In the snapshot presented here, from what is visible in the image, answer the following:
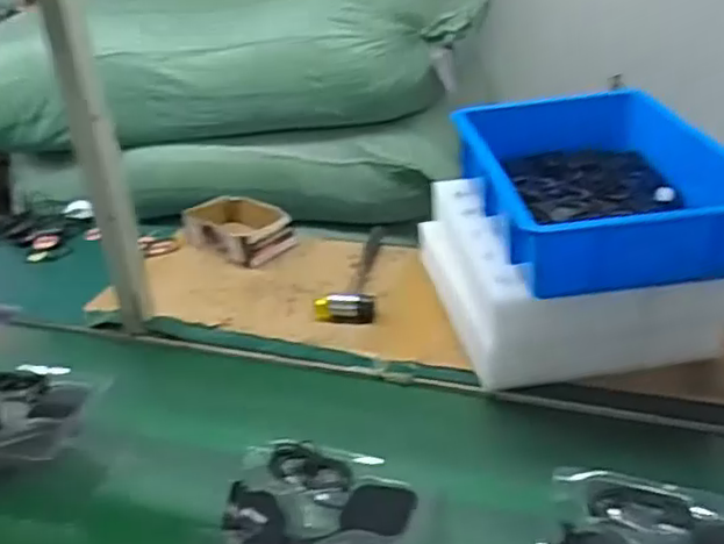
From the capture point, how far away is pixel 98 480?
791 millimetres

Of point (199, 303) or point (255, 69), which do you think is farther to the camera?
point (255, 69)

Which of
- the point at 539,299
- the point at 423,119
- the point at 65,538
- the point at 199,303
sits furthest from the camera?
the point at 423,119

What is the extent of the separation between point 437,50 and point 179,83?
0.673 m

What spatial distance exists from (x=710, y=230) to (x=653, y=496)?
0.977 ft

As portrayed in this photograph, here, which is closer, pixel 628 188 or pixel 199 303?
pixel 628 188

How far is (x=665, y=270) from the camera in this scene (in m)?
0.822

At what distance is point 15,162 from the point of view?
2522 mm

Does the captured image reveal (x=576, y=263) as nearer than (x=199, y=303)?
Yes

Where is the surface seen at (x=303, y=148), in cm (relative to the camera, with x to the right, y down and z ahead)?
(-15.3, -32.5, 198.9)

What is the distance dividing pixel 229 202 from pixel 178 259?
0.482ft

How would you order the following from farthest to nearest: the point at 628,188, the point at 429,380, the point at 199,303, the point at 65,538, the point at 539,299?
the point at 199,303
the point at 628,188
the point at 429,380
the point at 539,299
the point at 65,538

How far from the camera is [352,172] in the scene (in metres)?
1.926

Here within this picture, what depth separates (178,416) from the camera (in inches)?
33.66

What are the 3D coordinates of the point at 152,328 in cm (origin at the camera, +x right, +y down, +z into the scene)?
(-29.8, 8.0, 105.6)

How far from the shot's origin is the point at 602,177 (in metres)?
1.051

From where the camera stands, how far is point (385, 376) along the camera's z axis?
3.095ft

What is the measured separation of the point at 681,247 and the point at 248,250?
0.650 meters

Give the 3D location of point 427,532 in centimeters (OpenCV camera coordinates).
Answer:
(6.0, 24.2, 69.6)

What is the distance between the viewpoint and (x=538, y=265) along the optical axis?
2.634 ft

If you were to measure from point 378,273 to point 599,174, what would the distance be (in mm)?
345

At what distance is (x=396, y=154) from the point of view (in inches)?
74.03

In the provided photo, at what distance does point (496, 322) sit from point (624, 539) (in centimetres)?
29.1
